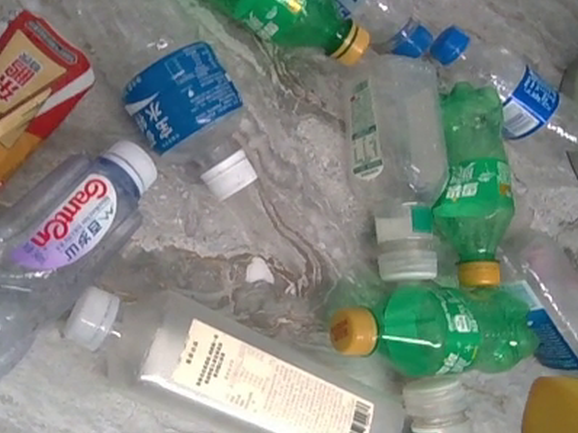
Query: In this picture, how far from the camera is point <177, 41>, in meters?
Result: 0.325 m
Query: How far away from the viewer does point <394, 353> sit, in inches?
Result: 15.4 in
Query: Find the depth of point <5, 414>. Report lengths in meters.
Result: 0.289 m
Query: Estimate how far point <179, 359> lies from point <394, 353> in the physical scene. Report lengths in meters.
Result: 0.163 m
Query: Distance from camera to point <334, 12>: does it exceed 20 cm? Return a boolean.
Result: True
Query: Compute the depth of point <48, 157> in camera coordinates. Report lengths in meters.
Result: 0.329 m
